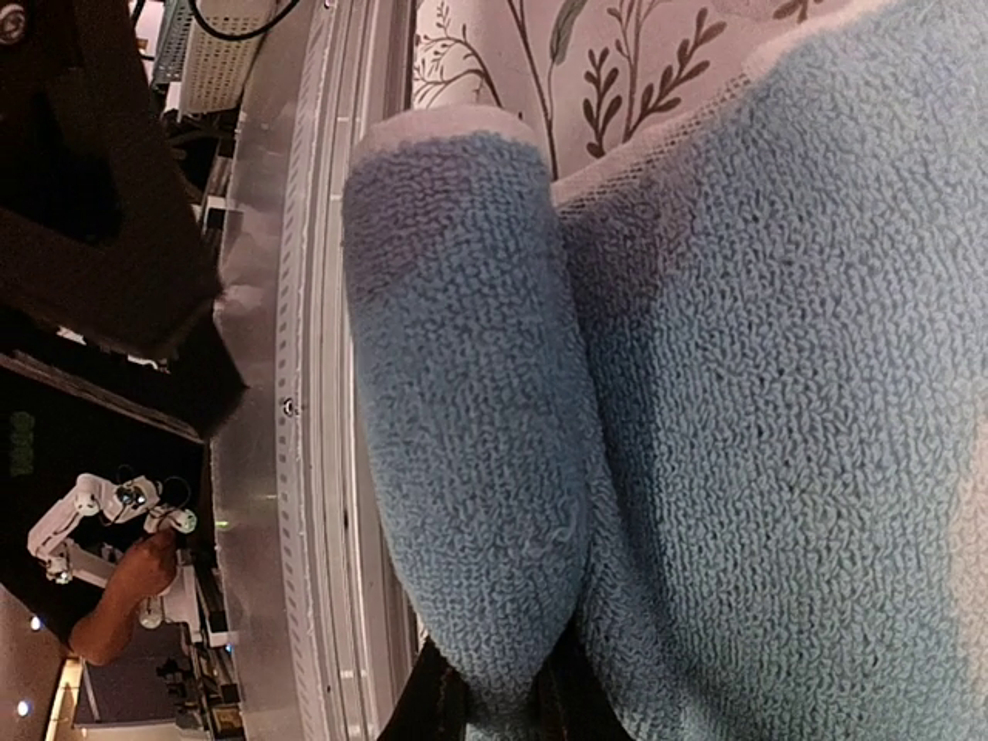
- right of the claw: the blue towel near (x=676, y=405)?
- yes
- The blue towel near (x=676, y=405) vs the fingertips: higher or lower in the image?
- higher
